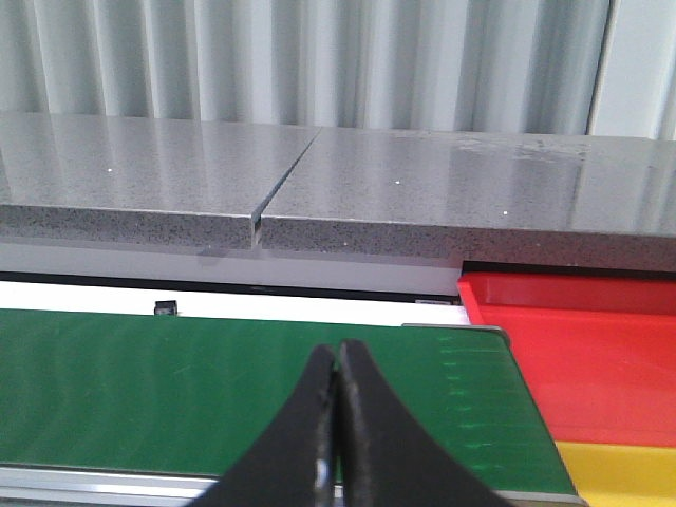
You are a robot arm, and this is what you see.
What's the distance between the gripper's fingertips and the yellow tray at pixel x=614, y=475? -> 30.1 centimetres
